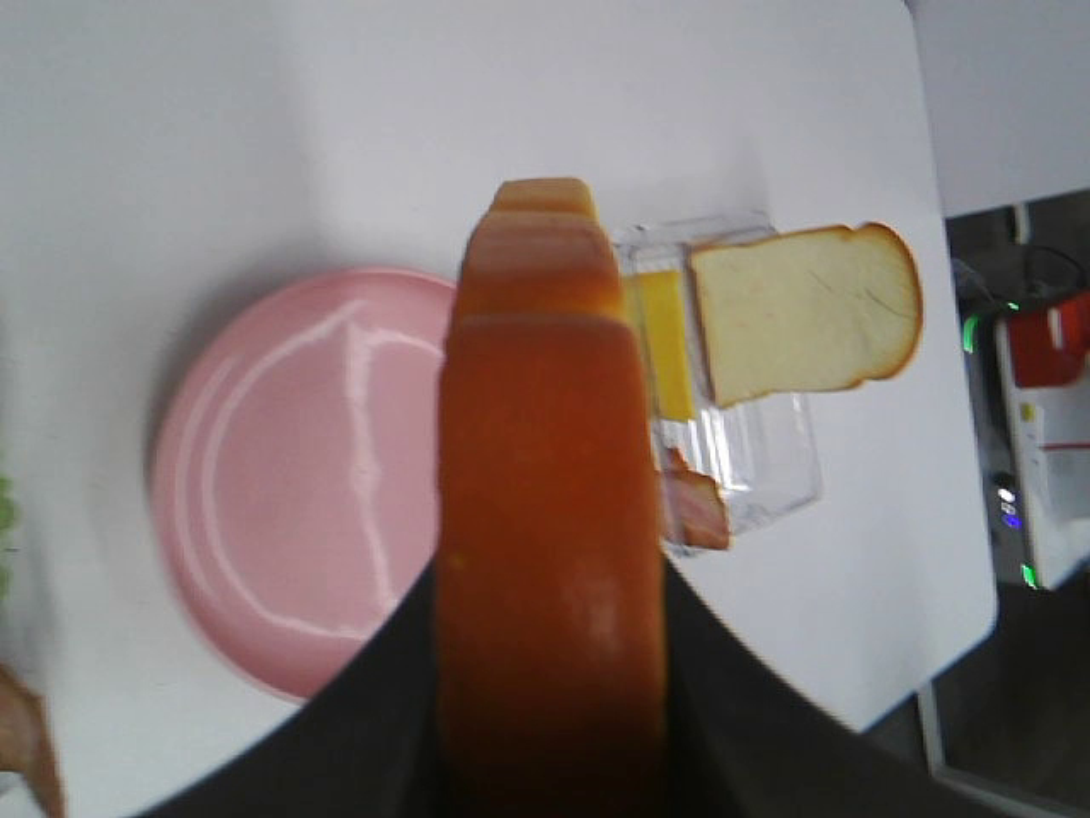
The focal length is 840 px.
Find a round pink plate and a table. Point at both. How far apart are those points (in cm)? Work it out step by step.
Round pink plate: pixel (290, 495), depth ≈ 39.6 cm
Table: pixel (256, 135), depth ≈ 40.4 cm
Gap in the image plane ≈ 17.2 cm
Depth gap = 40.4 - 39.6 = 0.8 cm
Total distance = √(gap in the image plane² + depth gap²) = √(17.2² + 0.8²) = 17.2 cm
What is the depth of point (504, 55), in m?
0.493
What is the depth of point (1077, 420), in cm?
182.4
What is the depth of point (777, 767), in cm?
6.5
